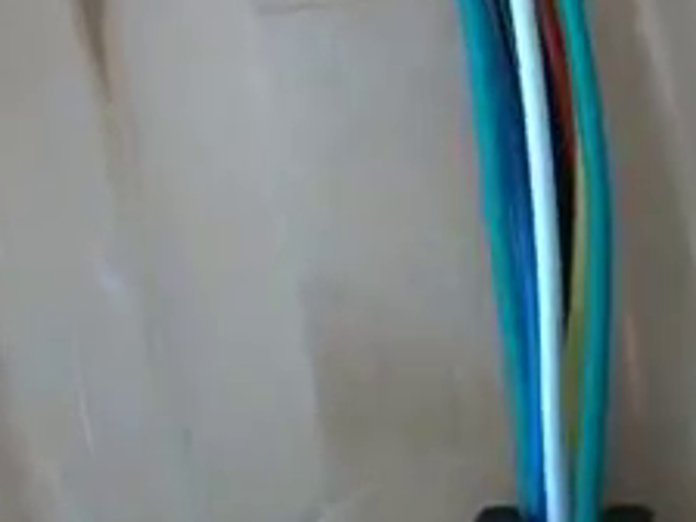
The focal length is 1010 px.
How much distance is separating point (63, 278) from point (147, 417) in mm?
17

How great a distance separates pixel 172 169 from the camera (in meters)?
0.110

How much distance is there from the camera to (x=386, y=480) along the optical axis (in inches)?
4.03

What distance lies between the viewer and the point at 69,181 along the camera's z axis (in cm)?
11.1

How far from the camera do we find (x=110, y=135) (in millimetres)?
112

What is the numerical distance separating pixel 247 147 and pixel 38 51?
0.025 meters

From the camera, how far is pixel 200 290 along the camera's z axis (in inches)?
4.24

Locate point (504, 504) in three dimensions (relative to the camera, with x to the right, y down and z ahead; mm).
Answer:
(16, 25, 101)

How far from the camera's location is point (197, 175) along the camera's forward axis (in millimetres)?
110

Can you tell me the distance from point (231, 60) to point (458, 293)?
3.5 centimetres

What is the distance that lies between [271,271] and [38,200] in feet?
0.085

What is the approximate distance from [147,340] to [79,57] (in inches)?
1.23

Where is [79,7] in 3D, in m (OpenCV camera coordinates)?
(-0.028, -0.027, 0.115)

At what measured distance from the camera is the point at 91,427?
0.106m

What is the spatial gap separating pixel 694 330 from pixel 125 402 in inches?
2.36

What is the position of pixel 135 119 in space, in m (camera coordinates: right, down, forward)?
(-0.022, -0.015, 0.112)

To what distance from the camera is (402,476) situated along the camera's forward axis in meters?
0.102

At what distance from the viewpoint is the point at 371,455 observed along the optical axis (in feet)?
0.338
